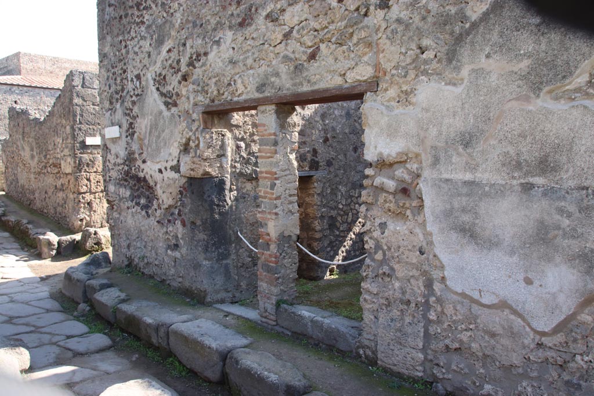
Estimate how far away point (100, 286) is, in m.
5.52
